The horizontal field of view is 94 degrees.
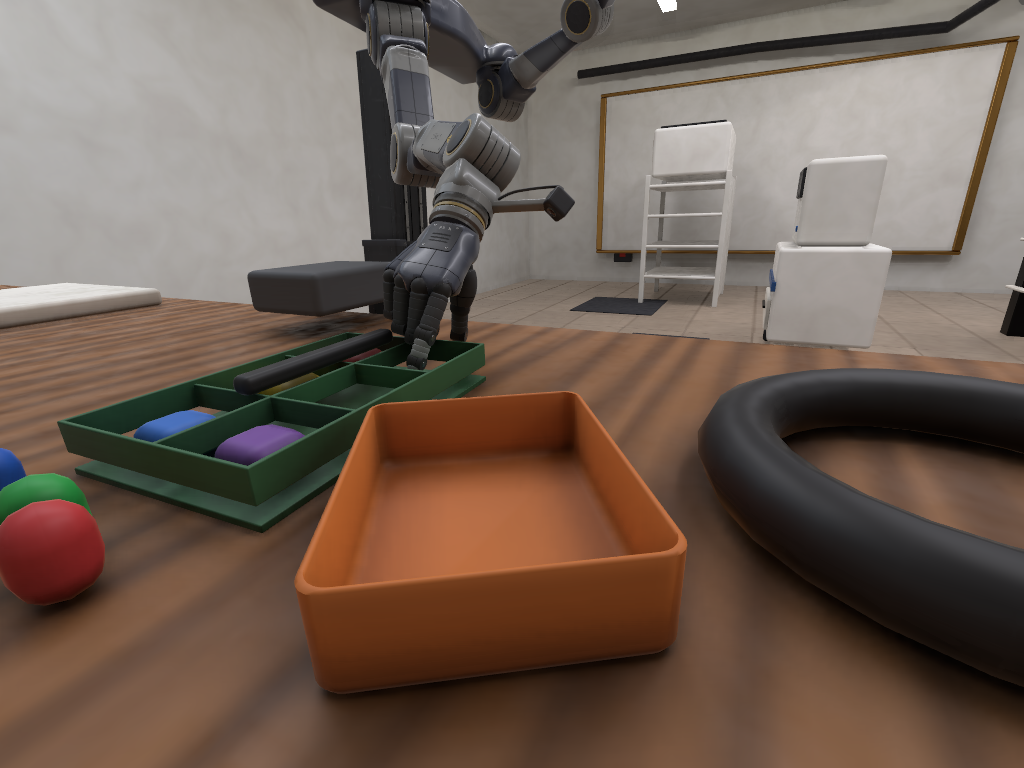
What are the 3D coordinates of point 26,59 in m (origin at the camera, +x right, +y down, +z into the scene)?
(-2.749, -1.838, 2.687)

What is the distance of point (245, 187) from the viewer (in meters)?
3.910

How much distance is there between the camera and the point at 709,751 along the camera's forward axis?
0.140 meters

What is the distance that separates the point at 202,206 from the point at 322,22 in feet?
7.195

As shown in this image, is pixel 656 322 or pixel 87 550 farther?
pixel 656 322

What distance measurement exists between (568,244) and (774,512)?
8.802 meters

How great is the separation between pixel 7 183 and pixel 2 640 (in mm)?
3843

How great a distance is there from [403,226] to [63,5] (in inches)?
133.77

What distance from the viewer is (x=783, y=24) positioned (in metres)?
6.359

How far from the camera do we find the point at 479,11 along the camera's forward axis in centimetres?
603.9

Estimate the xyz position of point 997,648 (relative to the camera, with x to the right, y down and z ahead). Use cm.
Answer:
(14.9, 8.1, 14.5)

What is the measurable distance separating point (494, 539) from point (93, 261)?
4.016 m

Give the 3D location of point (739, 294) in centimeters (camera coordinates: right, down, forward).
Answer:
(322.1, -126.7, 671.9)

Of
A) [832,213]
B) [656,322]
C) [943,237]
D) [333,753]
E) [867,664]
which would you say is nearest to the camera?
[333,753]

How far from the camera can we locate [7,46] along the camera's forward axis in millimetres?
2615

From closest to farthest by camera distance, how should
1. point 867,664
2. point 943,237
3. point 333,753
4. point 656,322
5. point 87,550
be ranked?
point 333,753 → point 867,664 → point 87,550 → point 656,322 → point 943,237

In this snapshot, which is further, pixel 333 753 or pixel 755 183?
pixel 755 183

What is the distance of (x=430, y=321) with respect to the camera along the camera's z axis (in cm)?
43.4

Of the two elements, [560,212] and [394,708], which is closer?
[394,708]

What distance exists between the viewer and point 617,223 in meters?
7.911

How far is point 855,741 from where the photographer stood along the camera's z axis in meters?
0.141

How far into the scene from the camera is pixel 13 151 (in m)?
2.686

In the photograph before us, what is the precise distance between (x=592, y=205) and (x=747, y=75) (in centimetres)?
274.1
